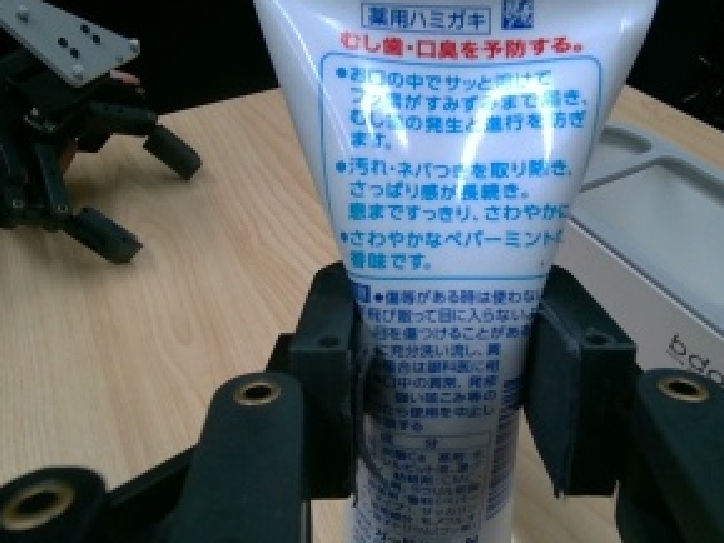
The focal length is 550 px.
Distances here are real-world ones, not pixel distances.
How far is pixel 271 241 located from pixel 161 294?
0.08 m

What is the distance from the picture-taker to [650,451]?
62mm

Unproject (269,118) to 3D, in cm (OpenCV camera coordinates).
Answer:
(-8.3, -13.8, 49.3)

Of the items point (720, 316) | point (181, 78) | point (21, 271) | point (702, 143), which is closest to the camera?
point (720, 316)

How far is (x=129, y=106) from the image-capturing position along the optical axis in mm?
391

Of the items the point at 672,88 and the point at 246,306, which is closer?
the point at 246,306

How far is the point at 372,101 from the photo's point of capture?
2.83 inches

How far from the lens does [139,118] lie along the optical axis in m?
0.39

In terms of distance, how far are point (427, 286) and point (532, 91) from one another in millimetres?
31

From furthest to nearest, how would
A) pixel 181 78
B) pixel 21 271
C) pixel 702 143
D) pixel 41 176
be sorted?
pixel 181 78, pixel 702 143, pixel 21 271, pixel 41 176

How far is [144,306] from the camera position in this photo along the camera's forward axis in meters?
0.33

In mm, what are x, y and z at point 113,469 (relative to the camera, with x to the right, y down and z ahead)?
(-111, 89, 252)

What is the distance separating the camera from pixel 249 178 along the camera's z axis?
422 millimetres

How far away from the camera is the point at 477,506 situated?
0.309 feet

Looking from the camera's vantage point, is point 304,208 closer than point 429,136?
No

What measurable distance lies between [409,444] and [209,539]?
4.6cm

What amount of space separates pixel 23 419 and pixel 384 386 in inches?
10.05

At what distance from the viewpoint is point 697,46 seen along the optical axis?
1548 millimetres

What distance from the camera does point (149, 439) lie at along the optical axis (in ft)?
0.86

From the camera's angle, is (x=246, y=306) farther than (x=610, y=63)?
Yes

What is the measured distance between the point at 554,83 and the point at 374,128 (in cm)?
2.5

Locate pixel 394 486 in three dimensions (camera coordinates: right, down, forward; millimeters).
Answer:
(6, 37, 94)

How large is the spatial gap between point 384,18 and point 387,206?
2.4 cm
